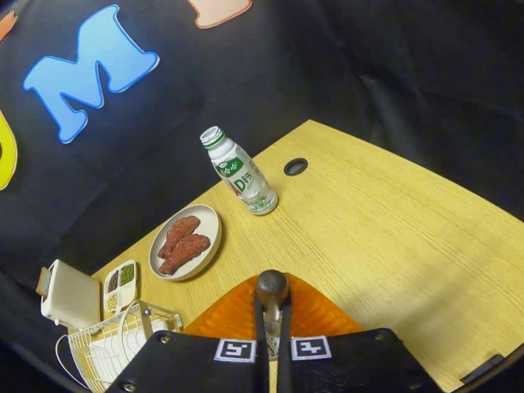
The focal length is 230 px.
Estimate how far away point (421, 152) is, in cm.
64.3
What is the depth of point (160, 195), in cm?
61.1
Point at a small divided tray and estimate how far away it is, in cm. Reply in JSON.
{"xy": [120, 284], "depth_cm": 43.9}
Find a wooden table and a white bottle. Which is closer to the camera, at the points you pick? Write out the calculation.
Wooden table: at (418, 240), depth ~ 25.5 cm
White bottle: at (241, 172), depth ~ 37.0 cm
Comparison: 25.5 < 37.0
Answer: wooden table
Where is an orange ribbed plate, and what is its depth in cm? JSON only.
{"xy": [232, 314], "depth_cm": 9.3}
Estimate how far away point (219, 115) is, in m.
0.578
